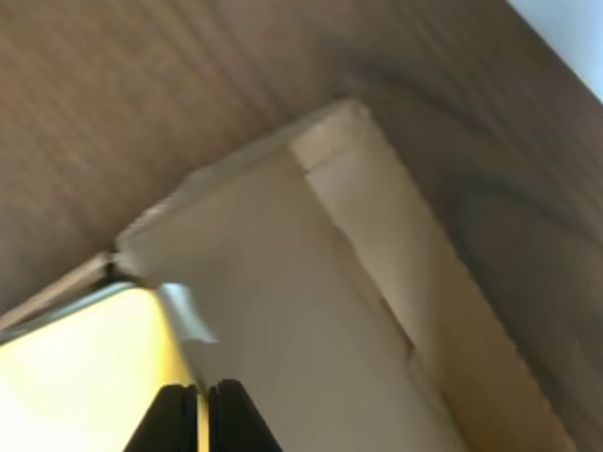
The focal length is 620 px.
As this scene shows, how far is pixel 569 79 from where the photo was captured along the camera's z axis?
14.60 inches

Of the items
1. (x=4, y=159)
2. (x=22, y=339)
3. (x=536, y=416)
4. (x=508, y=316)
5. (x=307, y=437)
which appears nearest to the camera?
(x=22, y=339)

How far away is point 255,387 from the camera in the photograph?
0.638 feet

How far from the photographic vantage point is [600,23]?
0.341 m

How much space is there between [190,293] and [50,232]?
0.108 metres

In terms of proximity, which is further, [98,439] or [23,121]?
[23,121]

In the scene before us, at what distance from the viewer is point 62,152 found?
26.1 centimetres

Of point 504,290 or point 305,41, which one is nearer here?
point 305,41

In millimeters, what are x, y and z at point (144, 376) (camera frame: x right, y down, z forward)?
(-40, 38, 153)

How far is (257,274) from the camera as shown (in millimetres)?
224

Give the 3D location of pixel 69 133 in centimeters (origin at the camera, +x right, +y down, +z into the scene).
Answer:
(-10.3, -4.1, 26.4)

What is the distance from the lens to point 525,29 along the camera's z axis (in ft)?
1.192

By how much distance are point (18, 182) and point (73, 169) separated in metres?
0.025

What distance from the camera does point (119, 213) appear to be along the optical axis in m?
0.269

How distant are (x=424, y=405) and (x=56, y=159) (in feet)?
0.635

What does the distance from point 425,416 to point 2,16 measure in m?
0.256

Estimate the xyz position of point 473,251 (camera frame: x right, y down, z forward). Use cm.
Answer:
(8.6, 1.3, 33.6)

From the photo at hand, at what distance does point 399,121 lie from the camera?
32.7 cm

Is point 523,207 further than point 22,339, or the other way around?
point 523,207

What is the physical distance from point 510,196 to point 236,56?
0.162 metres

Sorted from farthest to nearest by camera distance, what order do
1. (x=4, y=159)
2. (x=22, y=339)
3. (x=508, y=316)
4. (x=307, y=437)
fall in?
(x=508, y=316), (x=4, y=159), (x=307, y=437), (x=22, y=339)

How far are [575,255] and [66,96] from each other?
0.277 m

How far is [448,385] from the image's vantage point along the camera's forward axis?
0.297m
